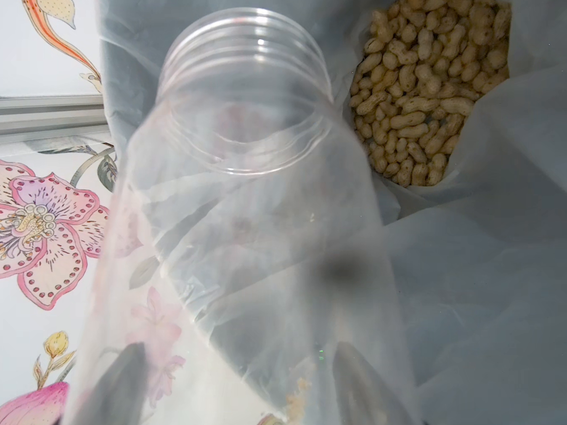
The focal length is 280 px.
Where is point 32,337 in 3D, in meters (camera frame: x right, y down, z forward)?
(-0.236, 0.111, 0.238)

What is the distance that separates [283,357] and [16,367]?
293mm

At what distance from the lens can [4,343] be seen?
0.733 ft

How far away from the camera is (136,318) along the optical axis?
0.071 metres

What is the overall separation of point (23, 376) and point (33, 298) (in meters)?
0.065

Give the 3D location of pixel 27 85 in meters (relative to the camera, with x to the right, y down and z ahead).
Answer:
(-0.285, -0.133, 0.270)

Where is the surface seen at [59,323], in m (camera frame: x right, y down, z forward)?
(-0.224, 0.104, 0.256)

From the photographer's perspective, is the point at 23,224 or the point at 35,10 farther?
the point at 23,224

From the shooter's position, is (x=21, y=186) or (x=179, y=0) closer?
(x=179, y=0)

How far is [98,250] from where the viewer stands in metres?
0.311

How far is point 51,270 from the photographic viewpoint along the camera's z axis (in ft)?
0.888

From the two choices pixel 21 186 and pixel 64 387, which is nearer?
pixel 64 387

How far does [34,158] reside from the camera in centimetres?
30.5

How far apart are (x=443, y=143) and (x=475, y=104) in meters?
0.043

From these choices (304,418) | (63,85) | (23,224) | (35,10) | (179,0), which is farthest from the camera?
(63,85)

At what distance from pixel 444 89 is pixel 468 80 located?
18 mm

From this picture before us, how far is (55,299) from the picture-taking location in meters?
0.262

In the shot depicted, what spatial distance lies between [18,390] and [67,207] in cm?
17.7

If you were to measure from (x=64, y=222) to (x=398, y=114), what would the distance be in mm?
390

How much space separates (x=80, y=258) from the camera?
0.294 meters

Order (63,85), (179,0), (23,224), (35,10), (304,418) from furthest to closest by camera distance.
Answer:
(63,85) → (23,224) → (35,10) → (179,0) → (304,418)

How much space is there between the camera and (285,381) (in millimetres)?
72

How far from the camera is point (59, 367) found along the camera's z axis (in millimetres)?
242
